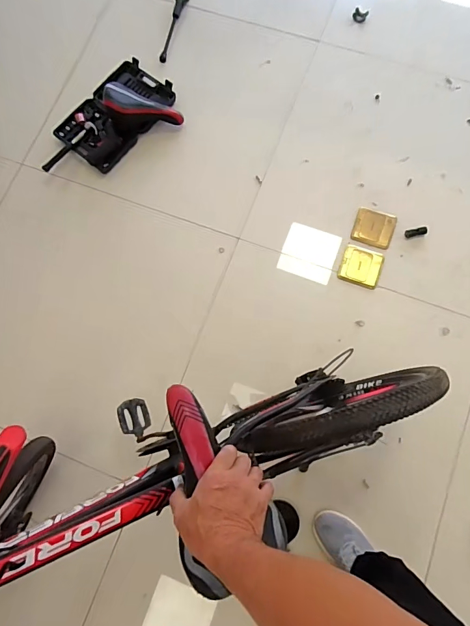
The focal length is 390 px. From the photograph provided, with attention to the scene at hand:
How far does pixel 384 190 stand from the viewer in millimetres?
1269

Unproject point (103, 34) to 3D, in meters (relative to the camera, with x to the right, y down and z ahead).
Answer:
(-0.490, -1.035, 1.460)

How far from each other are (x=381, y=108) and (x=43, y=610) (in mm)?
1781

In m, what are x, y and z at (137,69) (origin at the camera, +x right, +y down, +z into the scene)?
(-0.347, -0.861, 1.390)

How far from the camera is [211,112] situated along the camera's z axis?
138.6 centimetres

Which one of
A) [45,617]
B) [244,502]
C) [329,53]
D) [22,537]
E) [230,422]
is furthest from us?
[329,53]

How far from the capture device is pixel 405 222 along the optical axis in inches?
49.26

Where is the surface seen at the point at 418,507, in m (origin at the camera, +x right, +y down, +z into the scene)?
(0.499, 0.529, 1.064)

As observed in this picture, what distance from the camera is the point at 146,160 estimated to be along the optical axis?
1344 mm

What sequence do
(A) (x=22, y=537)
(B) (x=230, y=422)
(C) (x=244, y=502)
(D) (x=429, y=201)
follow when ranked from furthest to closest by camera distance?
(D) (x=429, y=201)
(B) (x=230, y=422)
(A) (x=22, y=537)
(C) (x=244, y=502)

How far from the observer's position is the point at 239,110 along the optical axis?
1.38 meters

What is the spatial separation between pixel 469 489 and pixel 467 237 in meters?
0.74

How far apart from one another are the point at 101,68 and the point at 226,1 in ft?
1.80

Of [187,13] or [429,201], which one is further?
[187,13]

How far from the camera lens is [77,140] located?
1327 mm

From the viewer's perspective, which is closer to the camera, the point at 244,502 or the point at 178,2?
the point at 244,502

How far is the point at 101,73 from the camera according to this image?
1.38 metres

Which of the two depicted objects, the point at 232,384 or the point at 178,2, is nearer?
the point at 232,384

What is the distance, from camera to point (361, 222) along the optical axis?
4.102 ft

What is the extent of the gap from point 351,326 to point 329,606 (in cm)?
96.2

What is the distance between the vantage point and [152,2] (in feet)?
4.93

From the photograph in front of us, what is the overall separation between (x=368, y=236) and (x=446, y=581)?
3.187 feet

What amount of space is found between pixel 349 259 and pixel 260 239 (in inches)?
11.38
